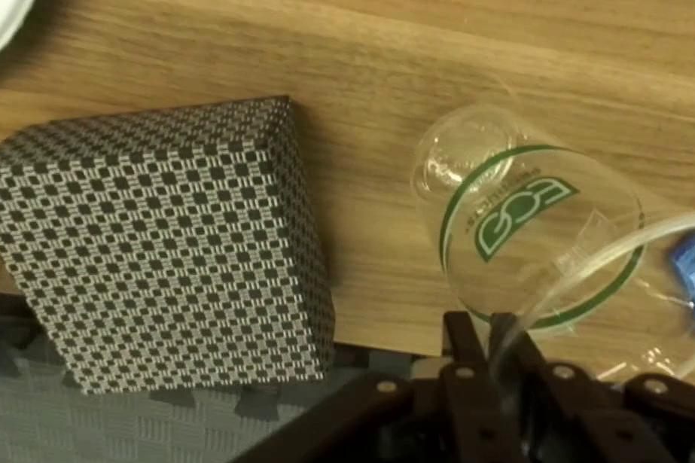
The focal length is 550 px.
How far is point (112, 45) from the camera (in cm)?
22.4
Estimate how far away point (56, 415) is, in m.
0.40
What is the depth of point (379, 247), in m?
0.28
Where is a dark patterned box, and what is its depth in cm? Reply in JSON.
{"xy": [143, 211], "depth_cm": 19.7}
